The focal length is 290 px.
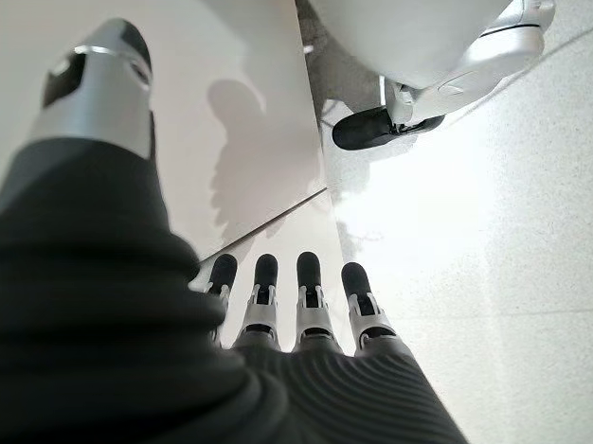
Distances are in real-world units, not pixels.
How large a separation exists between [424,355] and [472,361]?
84 mm

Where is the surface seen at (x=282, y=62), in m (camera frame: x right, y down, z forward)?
(-0.018, -0.207, 0.378)

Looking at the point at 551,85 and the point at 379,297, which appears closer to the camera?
the point at 551,85

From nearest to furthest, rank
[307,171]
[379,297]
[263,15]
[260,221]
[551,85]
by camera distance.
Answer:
1. [260,221]
2. [263,15]
3. [307,171]
4. [551,85]
5. [379,297]

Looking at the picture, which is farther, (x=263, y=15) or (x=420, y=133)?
(x=420, y=133)

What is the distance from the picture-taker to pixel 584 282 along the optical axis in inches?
22.54

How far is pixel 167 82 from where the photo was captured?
0.153 m

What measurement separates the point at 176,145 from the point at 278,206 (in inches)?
5.91

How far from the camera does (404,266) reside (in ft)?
2.071

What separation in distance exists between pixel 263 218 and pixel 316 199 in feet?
0.686

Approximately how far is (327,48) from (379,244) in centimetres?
40.3

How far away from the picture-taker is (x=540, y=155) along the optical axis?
54.0cm

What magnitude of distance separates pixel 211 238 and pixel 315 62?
20.75 inches

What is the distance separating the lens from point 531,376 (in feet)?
2.057

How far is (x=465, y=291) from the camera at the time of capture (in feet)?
2.021

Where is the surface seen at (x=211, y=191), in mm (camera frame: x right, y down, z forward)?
(-53, -19, 183)

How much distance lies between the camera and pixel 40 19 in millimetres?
94

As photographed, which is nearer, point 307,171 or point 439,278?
point 307,171

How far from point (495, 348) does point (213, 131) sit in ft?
2.250

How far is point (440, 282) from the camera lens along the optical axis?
623mm

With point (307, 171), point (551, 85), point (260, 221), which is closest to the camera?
point (260, 221)

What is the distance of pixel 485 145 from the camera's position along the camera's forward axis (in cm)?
55.3

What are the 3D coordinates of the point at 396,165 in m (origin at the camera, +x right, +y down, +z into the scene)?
(0.193, -0.112, 0.592)
